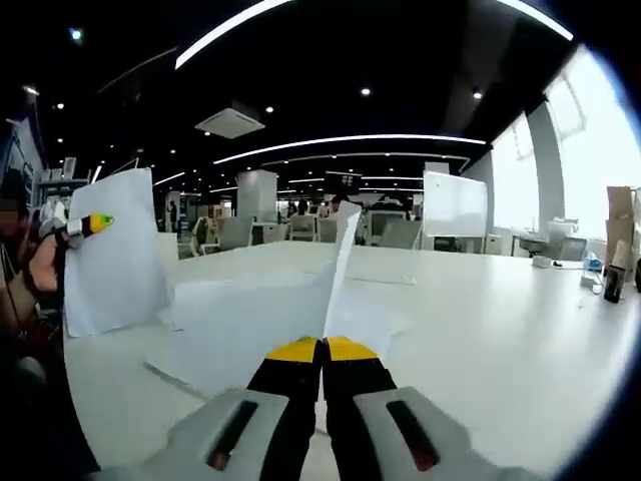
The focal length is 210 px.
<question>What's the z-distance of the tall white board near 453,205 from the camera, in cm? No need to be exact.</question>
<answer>I'd estimate 173 cm.</answer>
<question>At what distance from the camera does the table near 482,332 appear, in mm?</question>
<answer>Approximately 222 mm.</answer>
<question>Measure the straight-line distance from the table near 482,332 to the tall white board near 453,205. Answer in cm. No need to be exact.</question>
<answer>It comes to 190 cm.</answer>
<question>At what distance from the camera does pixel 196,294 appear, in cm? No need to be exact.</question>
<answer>Somewhere near 36 cm.</answer>
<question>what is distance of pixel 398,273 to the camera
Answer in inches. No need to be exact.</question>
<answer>Pixel 398,273 sits about 23 in away.</answer>
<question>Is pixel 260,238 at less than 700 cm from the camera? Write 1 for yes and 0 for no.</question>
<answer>1</answer>
